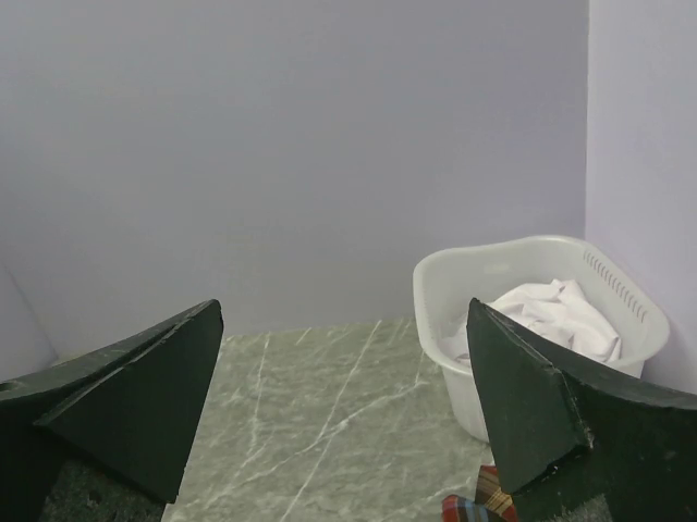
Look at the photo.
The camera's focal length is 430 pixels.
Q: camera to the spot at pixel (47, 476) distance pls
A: It's about 6.8 cm away.
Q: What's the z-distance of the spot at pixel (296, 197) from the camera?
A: Around 78.1 cm.
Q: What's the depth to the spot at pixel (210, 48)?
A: Looks like 68.1 cm.
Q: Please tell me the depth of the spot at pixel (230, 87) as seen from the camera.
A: That's 70.5 cm.
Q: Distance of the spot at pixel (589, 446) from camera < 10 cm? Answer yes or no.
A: yes
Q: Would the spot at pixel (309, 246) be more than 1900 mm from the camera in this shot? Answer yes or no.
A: no
